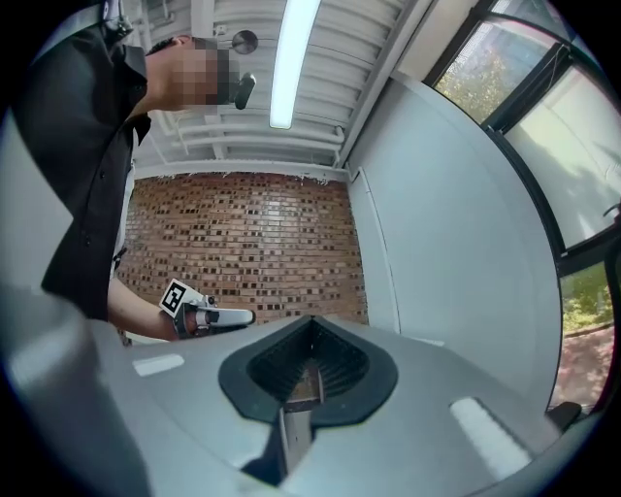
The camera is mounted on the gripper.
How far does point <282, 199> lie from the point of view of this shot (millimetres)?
About 1498 mm.
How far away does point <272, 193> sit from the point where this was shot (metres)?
About 1.494 m.
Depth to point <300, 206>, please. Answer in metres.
About 1.517 m.
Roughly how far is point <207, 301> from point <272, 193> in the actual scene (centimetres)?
About 141.3 cm.
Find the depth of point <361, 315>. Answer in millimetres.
About 1275 mm.
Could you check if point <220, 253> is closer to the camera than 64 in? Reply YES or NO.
YES.
